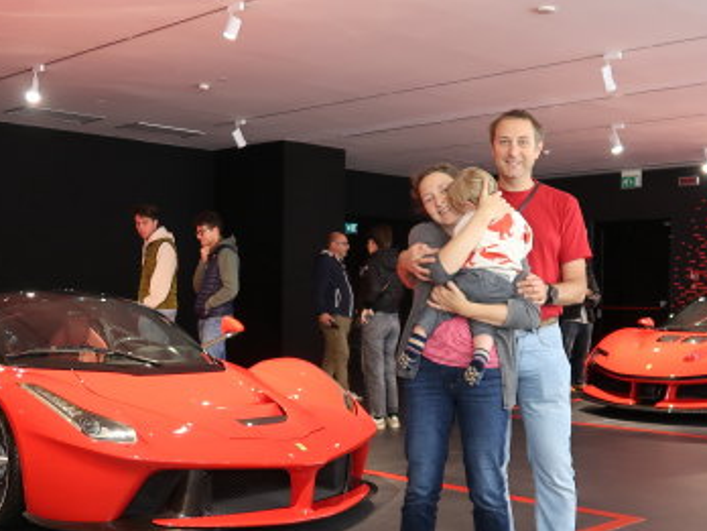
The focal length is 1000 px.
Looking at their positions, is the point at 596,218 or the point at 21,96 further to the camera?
the point at 596,218

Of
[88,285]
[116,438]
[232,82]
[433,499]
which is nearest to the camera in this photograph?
[433,499]

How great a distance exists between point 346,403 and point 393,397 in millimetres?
2764

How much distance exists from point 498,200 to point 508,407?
612 mm

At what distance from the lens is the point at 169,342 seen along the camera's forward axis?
4.88 metres

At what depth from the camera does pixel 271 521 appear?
3.85 metres

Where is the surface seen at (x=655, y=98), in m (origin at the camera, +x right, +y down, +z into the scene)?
(2.73, -1.50, 9.11)

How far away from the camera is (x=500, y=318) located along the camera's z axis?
2808 millimetres

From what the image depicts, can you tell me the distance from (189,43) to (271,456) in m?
4.33

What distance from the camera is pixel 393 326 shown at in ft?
22.7

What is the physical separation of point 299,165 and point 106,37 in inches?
203

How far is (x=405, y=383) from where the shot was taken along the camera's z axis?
9.83 ft

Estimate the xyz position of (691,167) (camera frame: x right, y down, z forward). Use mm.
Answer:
(4691, -1347, 13891)

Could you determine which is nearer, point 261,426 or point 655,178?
point 261,426

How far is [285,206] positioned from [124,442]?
8517 mm

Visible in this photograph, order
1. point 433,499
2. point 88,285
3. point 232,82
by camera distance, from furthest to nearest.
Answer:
point 88,285
point 232,82
point 433,499

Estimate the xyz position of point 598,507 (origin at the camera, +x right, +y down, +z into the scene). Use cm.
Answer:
(115, 114, 464)

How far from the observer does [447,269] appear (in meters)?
2.80

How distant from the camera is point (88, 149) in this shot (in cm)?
1207

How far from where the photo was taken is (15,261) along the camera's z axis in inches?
451

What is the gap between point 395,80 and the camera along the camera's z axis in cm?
856

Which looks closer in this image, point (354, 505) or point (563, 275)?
point (563, 275)

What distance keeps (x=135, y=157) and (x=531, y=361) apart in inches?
400
